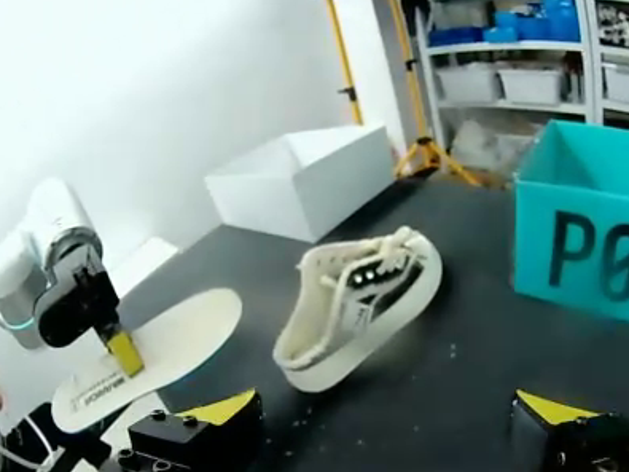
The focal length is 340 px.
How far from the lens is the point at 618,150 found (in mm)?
369

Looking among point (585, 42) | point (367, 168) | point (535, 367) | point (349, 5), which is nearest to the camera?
point (535, 367)

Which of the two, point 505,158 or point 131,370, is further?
point 505,158

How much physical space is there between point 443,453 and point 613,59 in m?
2.28

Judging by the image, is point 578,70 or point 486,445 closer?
point 486,445

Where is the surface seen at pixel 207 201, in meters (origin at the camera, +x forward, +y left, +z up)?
(1.761, 0.581, 0.193)

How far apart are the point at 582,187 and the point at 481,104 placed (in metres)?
1.93

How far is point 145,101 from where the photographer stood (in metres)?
1.43

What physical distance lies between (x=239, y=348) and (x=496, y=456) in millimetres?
357

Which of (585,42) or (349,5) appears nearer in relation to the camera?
(585,42)

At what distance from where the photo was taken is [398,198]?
0.69 m

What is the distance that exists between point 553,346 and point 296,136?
2.844ft

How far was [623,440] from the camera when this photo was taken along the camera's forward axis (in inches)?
1.66

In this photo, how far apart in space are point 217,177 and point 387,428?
26.65 inches

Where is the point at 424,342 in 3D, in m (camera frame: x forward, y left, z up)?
(0.354, -0.123, -0.120)

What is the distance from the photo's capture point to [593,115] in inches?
57.52

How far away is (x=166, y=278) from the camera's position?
0.76m

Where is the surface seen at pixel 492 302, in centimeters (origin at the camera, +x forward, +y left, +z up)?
(36.4, -21.6, -7.8)

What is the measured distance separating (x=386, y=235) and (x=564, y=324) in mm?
345

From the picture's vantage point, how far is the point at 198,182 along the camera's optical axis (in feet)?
5.59

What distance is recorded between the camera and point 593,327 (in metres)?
0.27

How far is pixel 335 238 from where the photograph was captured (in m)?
0.64

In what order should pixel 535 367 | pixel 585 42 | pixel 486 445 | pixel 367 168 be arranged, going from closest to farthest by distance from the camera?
1. pixel 486 445
2. pixel 535 367
3. pixel 367 168
4. pixel 585 42
